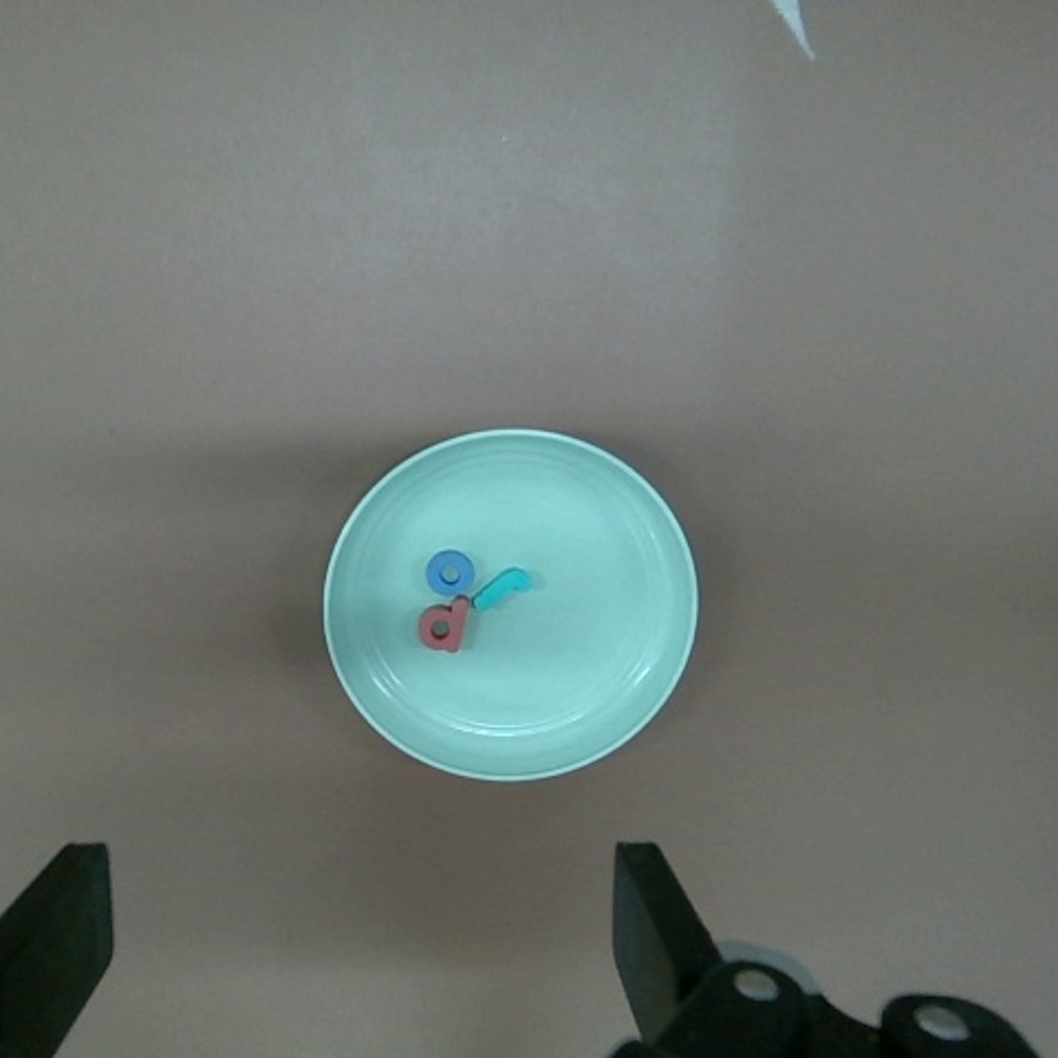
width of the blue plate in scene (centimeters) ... 19.7
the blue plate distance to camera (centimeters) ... 48.2
